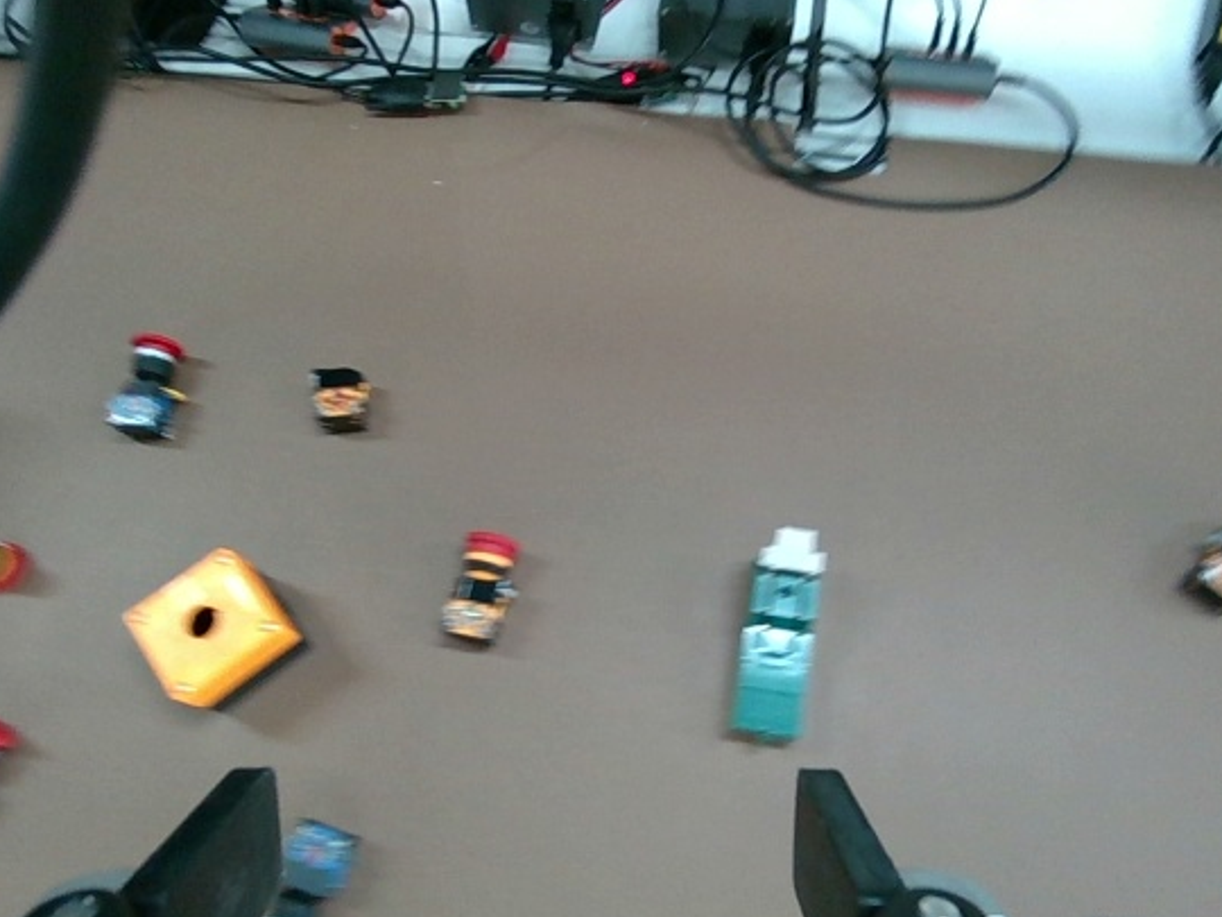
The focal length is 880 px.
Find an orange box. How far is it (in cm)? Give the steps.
Pixel: (209, 630)
Endpoints: (175, 577), (247, 682)
Apparent size = √((247 - 175)² + (682 - 577)²) = 127 px
Real size ≈ 8.5 cm
Distance from the camera = focal length · real size / apparent size = 880 · 8.5 / 127 = 58.9 cm
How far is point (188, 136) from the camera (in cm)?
79.9
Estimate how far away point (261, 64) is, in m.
0.824
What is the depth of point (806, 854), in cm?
14.1
